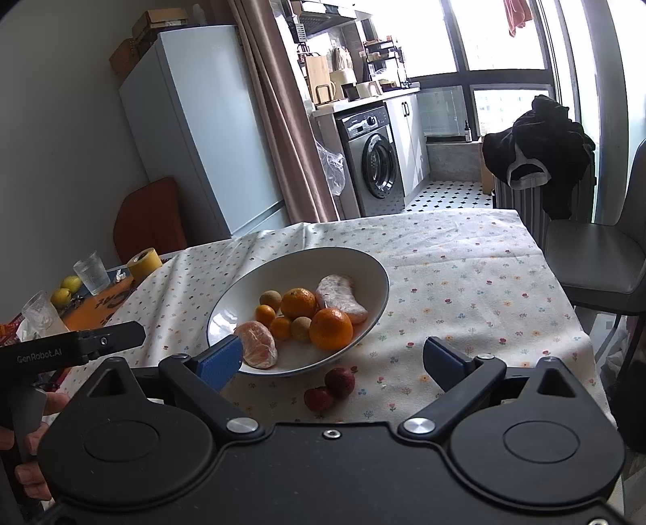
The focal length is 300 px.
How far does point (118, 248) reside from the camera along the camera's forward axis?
1.16m

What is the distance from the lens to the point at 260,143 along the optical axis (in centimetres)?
117.7

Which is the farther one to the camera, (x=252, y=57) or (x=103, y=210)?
(x=103, y=210)

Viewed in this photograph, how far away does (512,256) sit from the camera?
33.4 cm

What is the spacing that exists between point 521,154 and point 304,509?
3.880 ft

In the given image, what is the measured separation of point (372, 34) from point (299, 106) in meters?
1.89

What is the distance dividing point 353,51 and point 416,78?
639 mm

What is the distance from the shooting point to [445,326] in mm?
276

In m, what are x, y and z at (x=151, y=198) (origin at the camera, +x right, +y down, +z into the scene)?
(-0.780, -0.291, 1.115)

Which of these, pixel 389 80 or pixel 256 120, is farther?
pixel 389 80

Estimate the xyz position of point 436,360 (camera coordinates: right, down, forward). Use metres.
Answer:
(0.044, 0.039, 0.116)

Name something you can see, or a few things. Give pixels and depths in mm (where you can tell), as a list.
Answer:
- grey chair (596,258)
- white bowl (250,282): 385 mm

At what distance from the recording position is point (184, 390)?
6.8 cm

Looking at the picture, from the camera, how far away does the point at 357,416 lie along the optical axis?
0.22 meters

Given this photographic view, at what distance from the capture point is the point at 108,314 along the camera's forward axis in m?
0.50

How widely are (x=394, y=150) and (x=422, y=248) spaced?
185.6 centimetres

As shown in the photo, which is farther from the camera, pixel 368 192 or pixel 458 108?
pixel 458 108

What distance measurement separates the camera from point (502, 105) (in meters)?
2.05
